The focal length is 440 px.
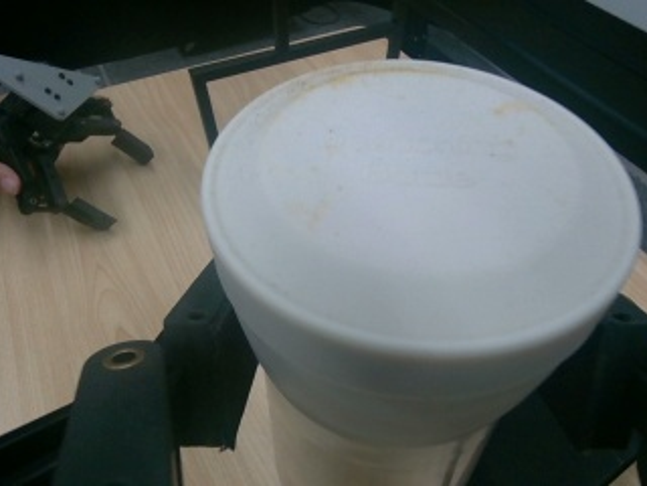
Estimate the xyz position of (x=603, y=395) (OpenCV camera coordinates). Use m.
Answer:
(0.048, 0.026, 0.073)

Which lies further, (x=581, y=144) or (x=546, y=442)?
(x=546, y=442)

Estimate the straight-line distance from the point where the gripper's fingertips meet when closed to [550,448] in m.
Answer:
0.266

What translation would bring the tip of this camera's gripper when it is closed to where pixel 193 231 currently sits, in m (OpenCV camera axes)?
(-0.139, -0.017, 0.317)

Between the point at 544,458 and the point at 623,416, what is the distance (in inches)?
10.35

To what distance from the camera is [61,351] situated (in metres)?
0.355

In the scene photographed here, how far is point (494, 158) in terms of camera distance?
0.066 m

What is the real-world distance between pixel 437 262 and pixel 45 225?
1.539 ft

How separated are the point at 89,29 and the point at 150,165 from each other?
0.987 metres

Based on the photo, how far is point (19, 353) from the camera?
354mm

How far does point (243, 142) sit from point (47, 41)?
4.620ft

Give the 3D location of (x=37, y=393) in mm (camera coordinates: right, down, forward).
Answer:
(-212, 112, 336)

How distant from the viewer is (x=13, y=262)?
0.406 metres

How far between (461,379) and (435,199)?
0.081 feet

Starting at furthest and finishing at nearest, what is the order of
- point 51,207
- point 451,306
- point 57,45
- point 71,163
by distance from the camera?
point 57,45
point 71,163
point 51,207
point 451,306

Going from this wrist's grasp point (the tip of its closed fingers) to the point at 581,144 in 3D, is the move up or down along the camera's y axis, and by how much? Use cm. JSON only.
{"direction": "up", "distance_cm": 2.2}

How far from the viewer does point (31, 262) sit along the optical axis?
40.6 centimetres

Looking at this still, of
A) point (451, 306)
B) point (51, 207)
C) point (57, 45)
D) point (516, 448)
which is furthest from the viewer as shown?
point (57, 45)

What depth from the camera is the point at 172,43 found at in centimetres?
138.2

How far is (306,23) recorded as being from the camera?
66.61 inches

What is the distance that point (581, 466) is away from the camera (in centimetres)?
28.5

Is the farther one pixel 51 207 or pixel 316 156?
pixel 51 207

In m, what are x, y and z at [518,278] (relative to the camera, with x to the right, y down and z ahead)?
(0.024, 0.004, 0.053)

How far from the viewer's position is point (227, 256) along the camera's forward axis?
57 millimetres

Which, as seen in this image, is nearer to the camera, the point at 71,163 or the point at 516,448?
the point at 516,448

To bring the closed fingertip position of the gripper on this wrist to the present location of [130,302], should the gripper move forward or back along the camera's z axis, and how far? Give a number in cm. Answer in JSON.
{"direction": "forward", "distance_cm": 27.0}
